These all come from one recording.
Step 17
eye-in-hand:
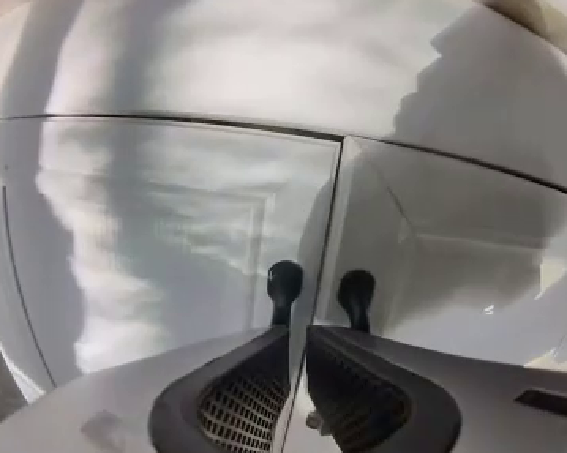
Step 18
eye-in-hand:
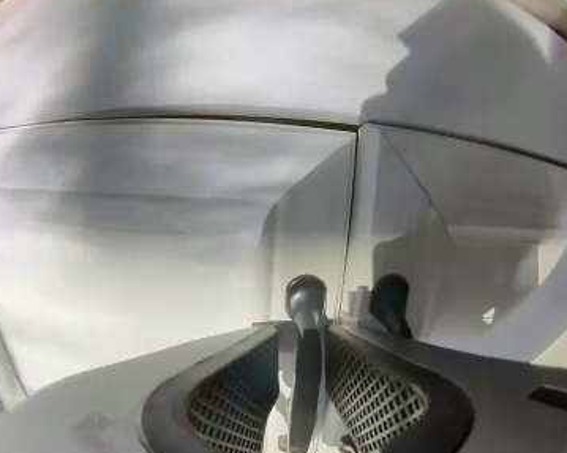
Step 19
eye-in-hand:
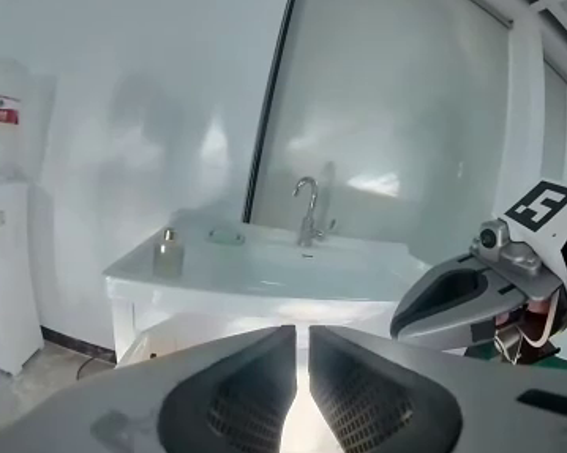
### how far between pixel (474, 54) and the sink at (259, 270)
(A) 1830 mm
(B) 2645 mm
(A)

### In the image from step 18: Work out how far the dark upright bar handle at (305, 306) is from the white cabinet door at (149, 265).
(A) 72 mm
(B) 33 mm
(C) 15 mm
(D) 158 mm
(A)

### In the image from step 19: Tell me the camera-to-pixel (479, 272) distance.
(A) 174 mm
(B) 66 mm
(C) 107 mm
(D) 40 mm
(A)

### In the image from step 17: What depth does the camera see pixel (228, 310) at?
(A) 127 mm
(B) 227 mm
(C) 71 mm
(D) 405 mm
(A)

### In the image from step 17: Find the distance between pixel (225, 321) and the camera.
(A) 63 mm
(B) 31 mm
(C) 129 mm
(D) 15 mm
(C)

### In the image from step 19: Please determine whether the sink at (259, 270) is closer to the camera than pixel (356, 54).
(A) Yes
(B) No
(A)

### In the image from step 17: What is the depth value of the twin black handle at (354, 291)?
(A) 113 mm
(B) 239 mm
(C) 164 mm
(A)

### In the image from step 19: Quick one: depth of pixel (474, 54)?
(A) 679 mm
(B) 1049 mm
(B)

